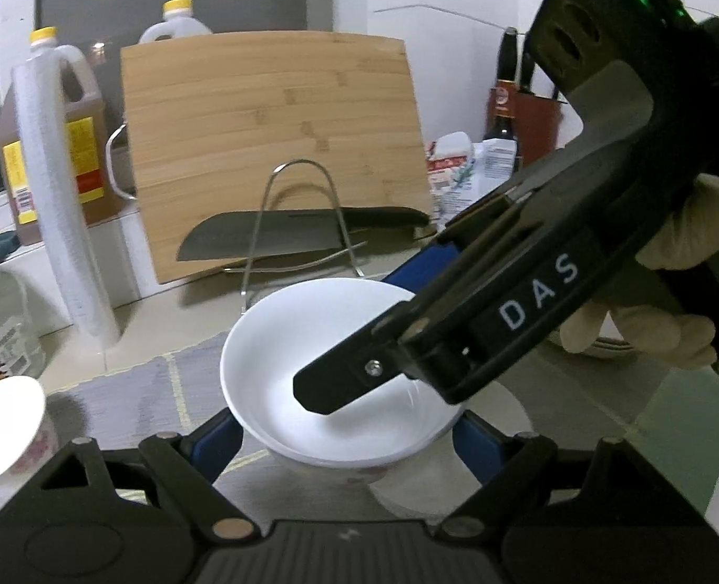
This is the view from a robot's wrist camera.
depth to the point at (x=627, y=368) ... 12.5 in
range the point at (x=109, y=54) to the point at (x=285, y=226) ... 13.3 in
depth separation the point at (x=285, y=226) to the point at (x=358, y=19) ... 5.1 in
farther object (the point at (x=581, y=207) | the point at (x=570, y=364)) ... the point at (x=570, y=364)
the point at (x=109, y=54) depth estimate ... 13.7 in
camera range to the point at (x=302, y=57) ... 15.0 in
